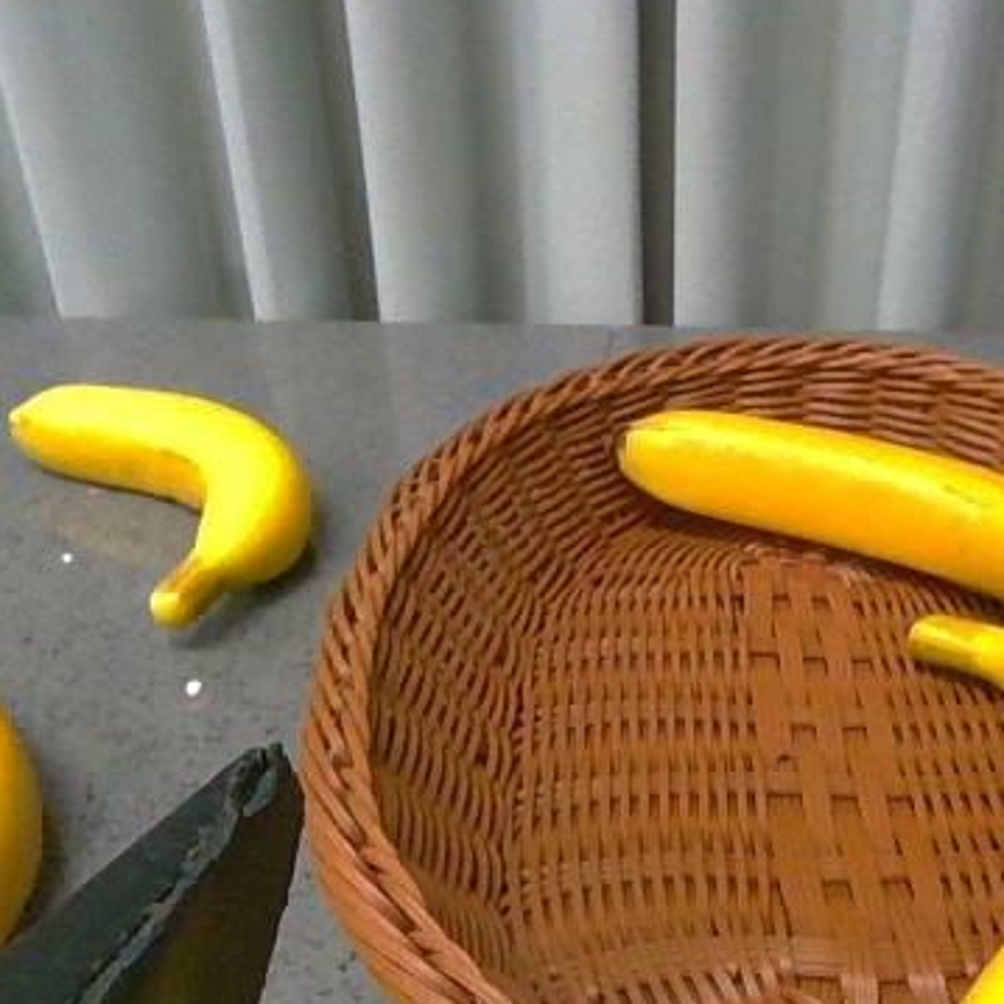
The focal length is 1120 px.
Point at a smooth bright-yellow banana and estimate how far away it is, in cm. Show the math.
Position in the image: (938, 515)
Edge pixels: (875, 556), (908, 449)
Size in the image = sqrt((908 - 875)^2 + (556 - 449)^2) = 112 px
True size ≈ 3.8 cm
Depth = focal length * true size / size in the image = 1120 * 3.8 / 112 = 38.0 cm
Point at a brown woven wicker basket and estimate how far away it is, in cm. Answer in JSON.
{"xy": [675, 854], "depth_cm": 28.5}
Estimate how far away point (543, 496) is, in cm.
39.6
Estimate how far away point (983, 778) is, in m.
0.31
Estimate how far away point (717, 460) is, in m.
0.39
